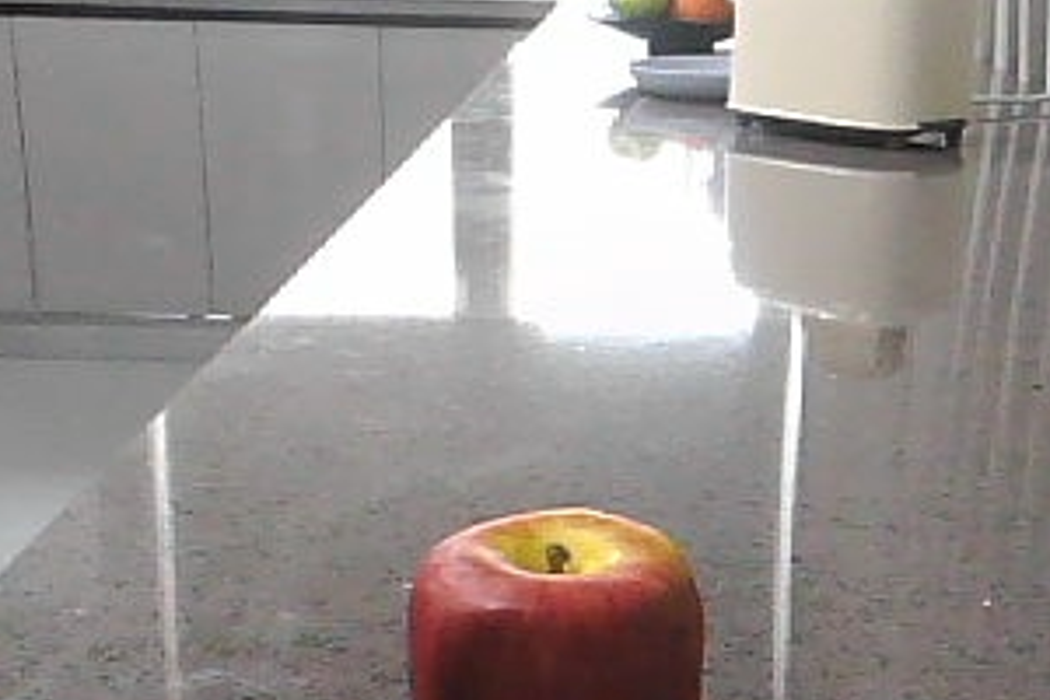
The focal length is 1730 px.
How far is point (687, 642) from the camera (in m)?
0.40
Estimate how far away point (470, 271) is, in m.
1.03
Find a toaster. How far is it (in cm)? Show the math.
Pixel: (862, 36)
Endpoints: (735, 36), (973, 47)
Size in pixels = sqrt((973 - 735)^2 + (47 - 36)^2) = 238 px
Real size ≈ 22.2 cm
Depth = focal length * real size / size in pixels = 1730 * 22.2 / 238 = 161.4 cm
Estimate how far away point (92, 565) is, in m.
0.56
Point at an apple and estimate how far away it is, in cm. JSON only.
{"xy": [554, 656], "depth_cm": 37.9}
